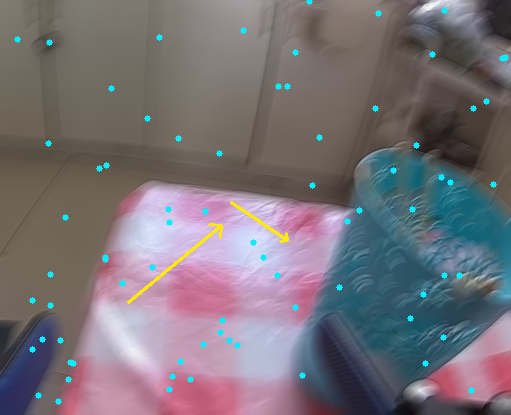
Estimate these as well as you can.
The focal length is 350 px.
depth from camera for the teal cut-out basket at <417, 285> approximately 141 mm
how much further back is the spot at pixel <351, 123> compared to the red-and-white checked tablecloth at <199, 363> approximately 897 mm
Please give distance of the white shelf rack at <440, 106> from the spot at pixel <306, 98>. approximately 495 mm
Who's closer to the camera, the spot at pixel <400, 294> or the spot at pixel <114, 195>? the spot at pixel <400, 294>
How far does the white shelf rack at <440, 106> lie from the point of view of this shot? approximately 1060 mm
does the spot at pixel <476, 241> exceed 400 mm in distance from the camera no
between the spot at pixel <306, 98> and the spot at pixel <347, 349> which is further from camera the spot at pixel <306, 98>
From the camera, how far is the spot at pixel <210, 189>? approximately 1161 mm
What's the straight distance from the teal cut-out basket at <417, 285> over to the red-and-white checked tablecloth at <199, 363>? approximately 165 mm
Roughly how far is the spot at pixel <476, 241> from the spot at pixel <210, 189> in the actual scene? approximately 1001 mm
